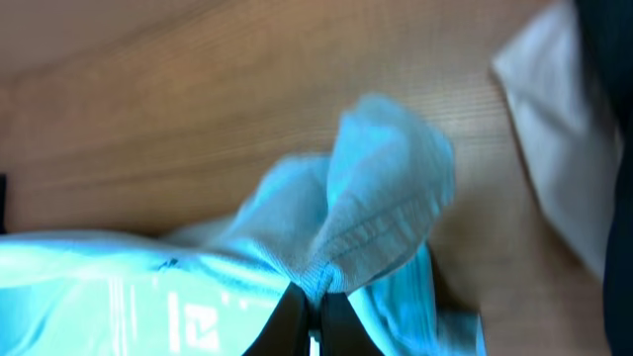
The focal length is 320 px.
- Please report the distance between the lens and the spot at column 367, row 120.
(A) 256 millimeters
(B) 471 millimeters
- (A) 256 millimeters
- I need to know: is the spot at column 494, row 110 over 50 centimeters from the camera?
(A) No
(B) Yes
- (A) No
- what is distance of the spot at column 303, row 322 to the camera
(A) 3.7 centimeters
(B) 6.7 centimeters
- (B) 6.7 centimeters
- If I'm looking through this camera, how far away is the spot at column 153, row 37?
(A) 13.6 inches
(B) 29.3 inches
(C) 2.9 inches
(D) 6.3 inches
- (A) 13.6 inches
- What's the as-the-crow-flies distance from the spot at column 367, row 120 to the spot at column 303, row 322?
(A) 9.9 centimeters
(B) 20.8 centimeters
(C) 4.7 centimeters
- (B) 20.8 centimeters
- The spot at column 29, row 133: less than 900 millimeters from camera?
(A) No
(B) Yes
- (B) Yes
